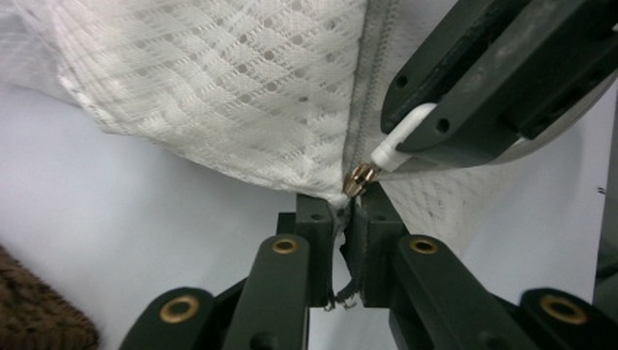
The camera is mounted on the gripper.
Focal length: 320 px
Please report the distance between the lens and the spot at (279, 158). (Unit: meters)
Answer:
about 0.092 m
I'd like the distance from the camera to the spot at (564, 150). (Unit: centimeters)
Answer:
about 15.2 cm
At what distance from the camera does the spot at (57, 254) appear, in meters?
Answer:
about 0.137 m
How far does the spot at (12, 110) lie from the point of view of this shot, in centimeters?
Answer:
about 17.7 cm
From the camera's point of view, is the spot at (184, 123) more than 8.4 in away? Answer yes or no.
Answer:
no
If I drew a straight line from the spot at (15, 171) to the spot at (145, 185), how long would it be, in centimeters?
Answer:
about 7.0 cm
